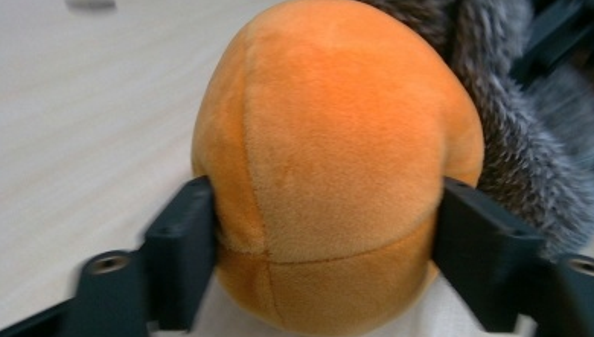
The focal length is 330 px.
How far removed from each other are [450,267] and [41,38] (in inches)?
13.91

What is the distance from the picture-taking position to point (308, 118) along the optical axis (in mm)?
79

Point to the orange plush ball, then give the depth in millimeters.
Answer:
(329,166), 78 millimeters

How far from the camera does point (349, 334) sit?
0.091 metres

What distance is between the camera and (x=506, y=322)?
0.239 ft

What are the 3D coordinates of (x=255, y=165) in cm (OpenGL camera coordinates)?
(-1.0, 0.1, -8.0)

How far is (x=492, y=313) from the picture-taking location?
2.85 inches

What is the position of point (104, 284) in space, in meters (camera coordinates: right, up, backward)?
(-0.034, -0.020, -0.057)

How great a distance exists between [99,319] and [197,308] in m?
0.028

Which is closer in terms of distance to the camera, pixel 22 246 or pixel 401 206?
pixel 401 206

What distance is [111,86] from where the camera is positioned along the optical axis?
10.06 inches

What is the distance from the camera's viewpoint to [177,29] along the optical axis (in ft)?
1.129

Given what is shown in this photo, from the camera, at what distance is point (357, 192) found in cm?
7.8

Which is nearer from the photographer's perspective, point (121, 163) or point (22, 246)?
point (22, 246)

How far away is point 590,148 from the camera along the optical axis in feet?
0.439

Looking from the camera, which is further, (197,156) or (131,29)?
(131,29)

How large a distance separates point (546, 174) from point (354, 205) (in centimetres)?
9.3
